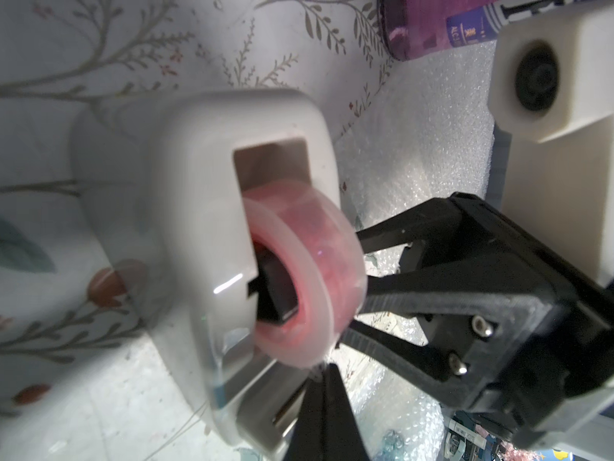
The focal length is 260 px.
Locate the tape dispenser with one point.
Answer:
(194, 200)

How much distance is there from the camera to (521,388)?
0.089 metres

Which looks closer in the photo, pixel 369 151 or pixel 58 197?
pixel 58 197

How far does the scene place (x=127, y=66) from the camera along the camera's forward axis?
0.259 feet

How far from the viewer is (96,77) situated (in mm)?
74

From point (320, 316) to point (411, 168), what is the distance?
0.217 metres

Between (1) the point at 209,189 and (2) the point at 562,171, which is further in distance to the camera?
(2) the point at 562,171

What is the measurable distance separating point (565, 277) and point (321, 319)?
9.1 cm

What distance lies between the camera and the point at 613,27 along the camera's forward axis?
5.9 centimetres

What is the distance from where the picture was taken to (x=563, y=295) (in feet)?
0.246

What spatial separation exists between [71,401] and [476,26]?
0.774 feet

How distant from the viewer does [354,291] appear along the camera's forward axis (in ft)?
0.211

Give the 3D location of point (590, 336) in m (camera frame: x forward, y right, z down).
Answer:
(0.073, 0.086, 0.030)

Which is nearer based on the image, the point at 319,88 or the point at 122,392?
the point at 122,392

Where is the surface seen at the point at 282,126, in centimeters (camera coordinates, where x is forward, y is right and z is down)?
(6.2, -0.6, -2.3)

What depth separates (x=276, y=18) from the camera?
0.111 meters

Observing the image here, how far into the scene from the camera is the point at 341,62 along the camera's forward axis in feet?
0.478
